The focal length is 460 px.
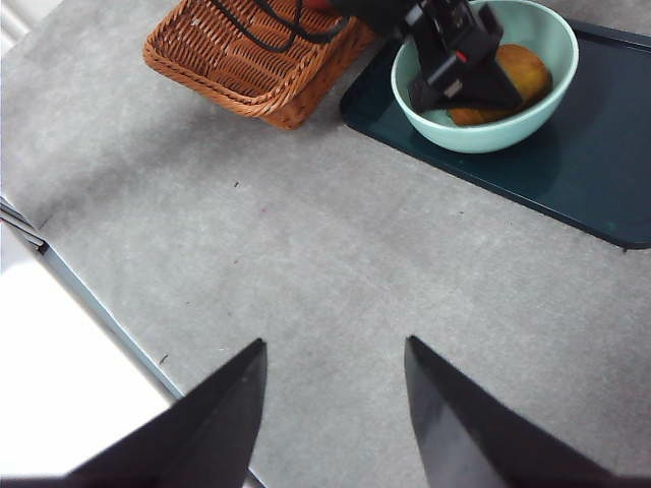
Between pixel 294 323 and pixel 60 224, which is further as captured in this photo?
pixel 60 224

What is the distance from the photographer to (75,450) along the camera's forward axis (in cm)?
33.6

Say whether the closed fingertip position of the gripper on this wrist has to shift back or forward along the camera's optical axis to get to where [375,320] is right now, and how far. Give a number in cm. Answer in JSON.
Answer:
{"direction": "forward", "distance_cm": 19.0}

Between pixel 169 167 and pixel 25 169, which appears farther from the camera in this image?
pixel 25 169

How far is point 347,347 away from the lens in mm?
311

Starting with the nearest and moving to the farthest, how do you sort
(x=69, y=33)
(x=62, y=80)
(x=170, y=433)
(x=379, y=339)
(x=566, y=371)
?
(x=170, y=433) → (x=566, y=371) → (x=379, y=339) → (x=62, y=80) → (x=69, y=33)

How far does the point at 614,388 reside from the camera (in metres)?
0.256

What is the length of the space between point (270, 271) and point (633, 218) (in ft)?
0.819

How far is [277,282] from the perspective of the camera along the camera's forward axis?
34.9cm

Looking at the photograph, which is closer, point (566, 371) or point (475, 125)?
point (566, 371)

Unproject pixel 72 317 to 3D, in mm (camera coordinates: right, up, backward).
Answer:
(-222, -64, -393)

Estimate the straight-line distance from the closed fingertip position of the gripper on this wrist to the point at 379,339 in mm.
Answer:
190

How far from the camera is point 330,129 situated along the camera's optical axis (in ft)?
1.320

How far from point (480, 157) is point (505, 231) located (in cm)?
6.3

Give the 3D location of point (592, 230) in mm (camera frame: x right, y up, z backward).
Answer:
(165, 8, -294)

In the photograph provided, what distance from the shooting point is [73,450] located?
33.6 centimetres

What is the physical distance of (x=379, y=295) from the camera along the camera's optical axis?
0.321 meters

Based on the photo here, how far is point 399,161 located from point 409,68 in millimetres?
69

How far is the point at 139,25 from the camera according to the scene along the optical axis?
22.38 inches

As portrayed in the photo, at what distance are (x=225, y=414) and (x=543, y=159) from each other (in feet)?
1.006

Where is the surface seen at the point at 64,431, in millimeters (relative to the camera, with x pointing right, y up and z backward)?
(-202, -142, -346)

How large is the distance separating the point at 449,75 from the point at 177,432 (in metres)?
0.267

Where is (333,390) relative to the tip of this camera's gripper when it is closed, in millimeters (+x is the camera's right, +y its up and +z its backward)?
(-1, -68, -179)

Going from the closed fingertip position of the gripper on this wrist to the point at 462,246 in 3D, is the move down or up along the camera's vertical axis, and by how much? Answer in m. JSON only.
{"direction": "up", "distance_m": 0.027}

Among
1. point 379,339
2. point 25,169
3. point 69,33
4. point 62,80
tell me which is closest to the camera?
point 379,339

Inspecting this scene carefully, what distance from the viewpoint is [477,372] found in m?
0.281

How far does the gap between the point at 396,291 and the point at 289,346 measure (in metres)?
0.085
